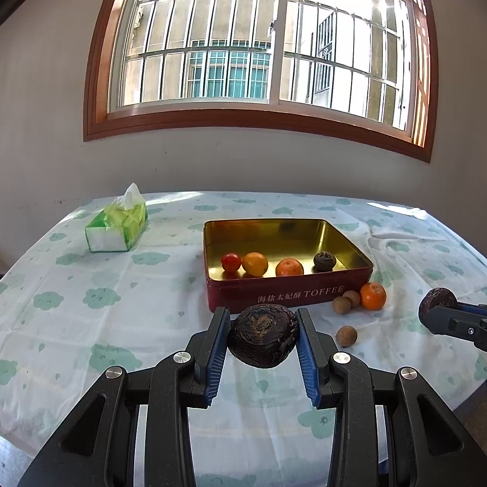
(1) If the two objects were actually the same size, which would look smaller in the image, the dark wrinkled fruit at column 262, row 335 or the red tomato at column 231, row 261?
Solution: The red tomato
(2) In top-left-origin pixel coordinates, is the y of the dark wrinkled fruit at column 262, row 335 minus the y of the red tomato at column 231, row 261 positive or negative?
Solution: Positive
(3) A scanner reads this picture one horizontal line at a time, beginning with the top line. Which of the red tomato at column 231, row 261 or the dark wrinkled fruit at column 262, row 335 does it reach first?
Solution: The red tomato
